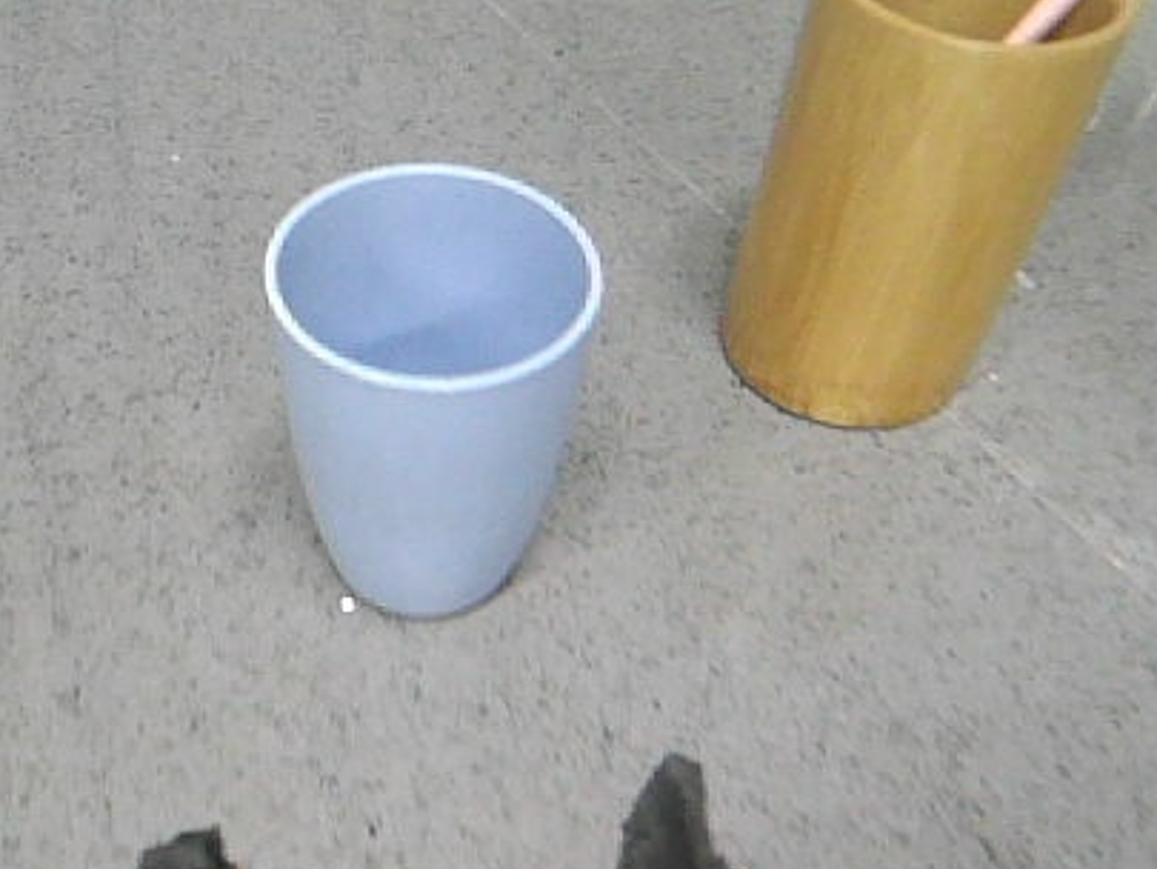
Along its longest axis, the blue cup at x=432, y=293 measures 12 cm.
The width across the blue cup at x=432, y=293 works out to 7 cm.
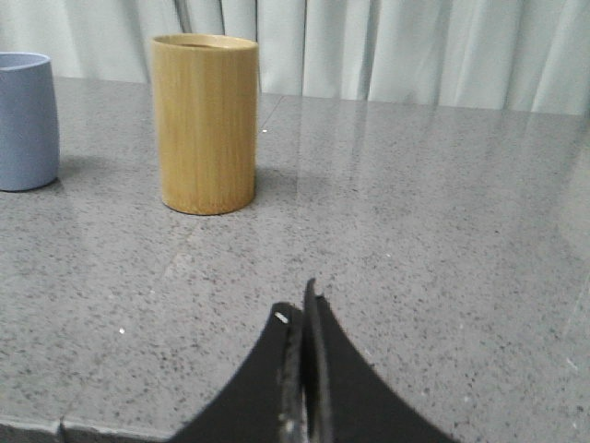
Along its longest axis, the cylinder at x=206, y=74 measures 15 cm.
The width across the cylinder at x=206, y=74 works out to 8 cm.
